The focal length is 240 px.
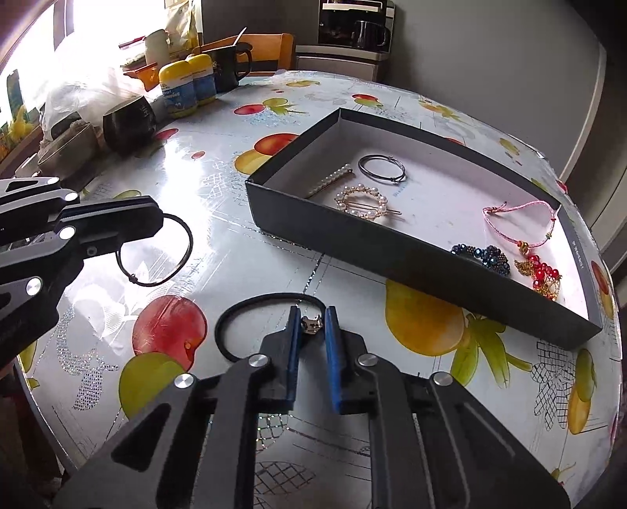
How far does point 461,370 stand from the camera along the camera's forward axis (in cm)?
11.0

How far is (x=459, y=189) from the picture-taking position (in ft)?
0.69

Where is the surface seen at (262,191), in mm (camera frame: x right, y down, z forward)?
(-28, -39, 137)

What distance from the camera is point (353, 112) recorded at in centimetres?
22.8

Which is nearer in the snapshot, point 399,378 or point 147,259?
point 399,378

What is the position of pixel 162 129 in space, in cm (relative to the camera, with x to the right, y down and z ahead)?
(-25.6, -22.1, 31.6)

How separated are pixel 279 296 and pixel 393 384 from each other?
0.288 feet

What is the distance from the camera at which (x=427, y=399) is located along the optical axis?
0.202ft

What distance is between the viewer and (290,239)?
0.16 m

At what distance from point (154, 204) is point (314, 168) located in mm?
155

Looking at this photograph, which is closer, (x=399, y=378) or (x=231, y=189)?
(x=399, y=378)

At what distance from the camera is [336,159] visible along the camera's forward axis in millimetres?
228

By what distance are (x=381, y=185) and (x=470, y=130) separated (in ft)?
1.18

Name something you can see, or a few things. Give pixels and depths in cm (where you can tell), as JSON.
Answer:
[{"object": "thin ring", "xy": [382, 168]}, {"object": "pearl ring clip", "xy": [362, 200]}, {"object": "shallow black box", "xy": [411, 255], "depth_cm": 12.3}, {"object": "fruit-print table", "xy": [424, 323], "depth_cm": 13.0}, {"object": "pink cord bracelet", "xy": [521, 223]}, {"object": "thicker black hair tie", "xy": [250, 309]}]

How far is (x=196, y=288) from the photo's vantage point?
14.1 centimetres

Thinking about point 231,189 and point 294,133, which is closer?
point 231,189

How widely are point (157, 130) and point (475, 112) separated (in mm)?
1469

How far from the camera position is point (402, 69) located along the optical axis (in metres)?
0.96
